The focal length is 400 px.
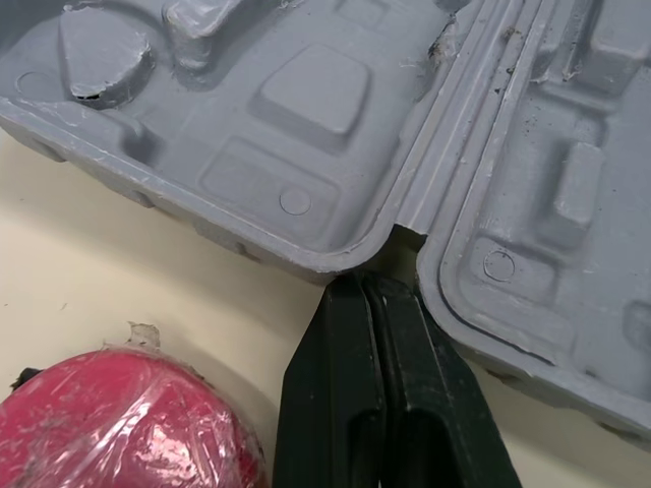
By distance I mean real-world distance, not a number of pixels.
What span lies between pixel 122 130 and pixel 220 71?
0.036 meters

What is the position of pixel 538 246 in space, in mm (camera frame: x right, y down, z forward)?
(51, 0, 97)

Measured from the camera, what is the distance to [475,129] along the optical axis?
3.67 inches

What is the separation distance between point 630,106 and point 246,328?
128mm

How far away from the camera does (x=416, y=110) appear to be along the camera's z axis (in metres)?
0.103

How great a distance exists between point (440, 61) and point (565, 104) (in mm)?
42

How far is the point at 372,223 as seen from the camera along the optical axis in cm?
8.5

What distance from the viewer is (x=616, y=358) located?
9.0cm

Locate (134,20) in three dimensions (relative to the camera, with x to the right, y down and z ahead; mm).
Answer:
(-52, -60, 106)

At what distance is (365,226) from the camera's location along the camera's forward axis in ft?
0.301

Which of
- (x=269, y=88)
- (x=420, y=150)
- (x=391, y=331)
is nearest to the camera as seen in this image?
(x=391, y=331)

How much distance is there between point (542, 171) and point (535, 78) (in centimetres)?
3.1

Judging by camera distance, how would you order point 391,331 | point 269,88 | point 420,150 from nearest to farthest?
1. point 391,331
2. point 420,150
3. point 269,88

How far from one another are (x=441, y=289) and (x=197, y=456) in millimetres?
52

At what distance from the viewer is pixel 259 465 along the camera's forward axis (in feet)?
0.243

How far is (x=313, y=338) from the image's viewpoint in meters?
0.070

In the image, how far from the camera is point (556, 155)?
0.354ft

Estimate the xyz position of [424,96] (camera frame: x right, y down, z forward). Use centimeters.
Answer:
(2.5, -3.9, 10.4)

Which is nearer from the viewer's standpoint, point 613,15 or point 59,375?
point 59,375

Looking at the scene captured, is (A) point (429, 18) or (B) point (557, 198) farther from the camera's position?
(A) point (429, 18)

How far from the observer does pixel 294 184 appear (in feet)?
0.334

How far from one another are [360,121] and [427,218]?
0.137 feet
